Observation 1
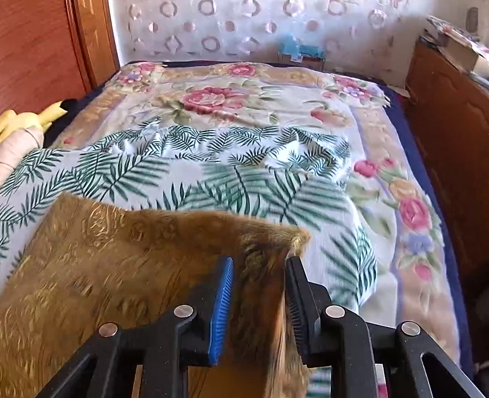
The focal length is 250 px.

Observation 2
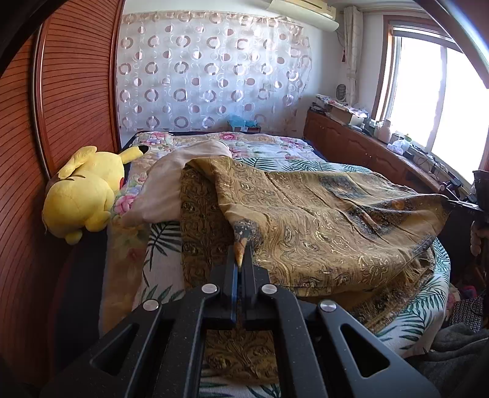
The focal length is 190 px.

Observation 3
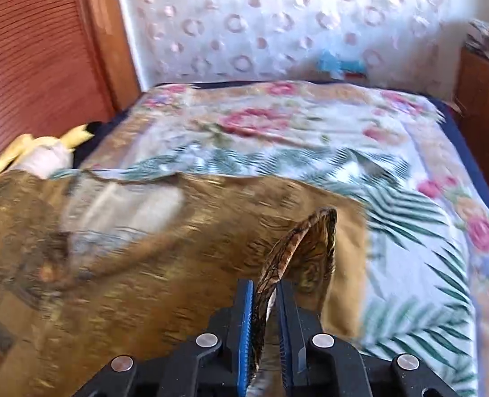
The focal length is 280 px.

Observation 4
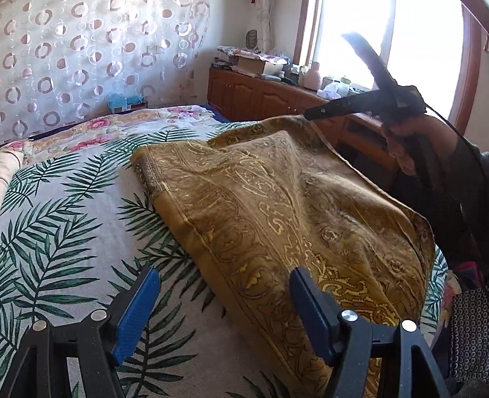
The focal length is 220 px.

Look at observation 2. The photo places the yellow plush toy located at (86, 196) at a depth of 37.5 centimeters.
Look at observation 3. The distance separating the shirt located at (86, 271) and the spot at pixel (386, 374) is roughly 26.1 centimeters.
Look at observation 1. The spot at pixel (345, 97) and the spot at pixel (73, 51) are 125.3 centimeters apart.
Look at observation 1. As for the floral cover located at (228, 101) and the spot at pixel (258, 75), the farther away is the spot at pixel (258, 75).
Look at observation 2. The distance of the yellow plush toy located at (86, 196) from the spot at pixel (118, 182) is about 17.0 centimeters.
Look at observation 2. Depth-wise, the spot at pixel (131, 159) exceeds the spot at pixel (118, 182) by 9.9 centimeters.
